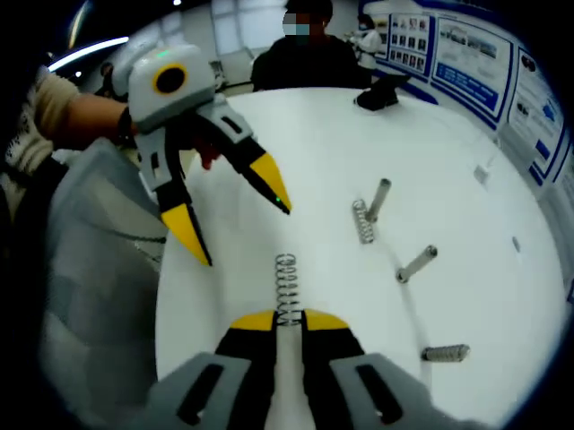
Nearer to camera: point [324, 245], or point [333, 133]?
Point [324, 245] is closest.

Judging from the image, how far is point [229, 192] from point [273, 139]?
roughly 0.142 m

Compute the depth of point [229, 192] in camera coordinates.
0.243 m.

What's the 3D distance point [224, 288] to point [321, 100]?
About 0.519 m.

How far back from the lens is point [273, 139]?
The camera is 0.318 m from point [273, 139].

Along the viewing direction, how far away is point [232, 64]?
Somewhere near 3.000 m.

